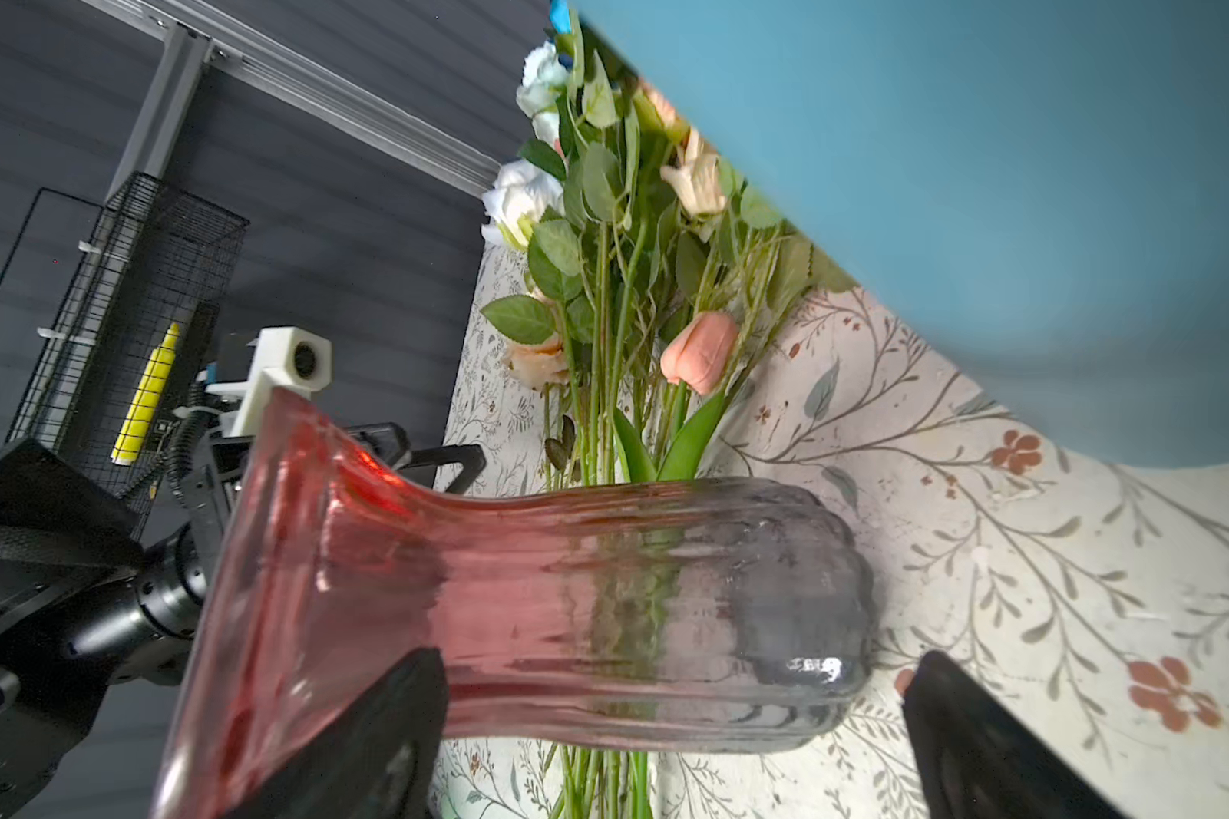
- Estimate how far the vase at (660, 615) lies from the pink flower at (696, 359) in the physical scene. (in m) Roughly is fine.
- 0.14 m
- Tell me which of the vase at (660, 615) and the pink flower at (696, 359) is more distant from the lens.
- the pink flower
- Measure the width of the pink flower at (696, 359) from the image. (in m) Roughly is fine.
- 0.03 m
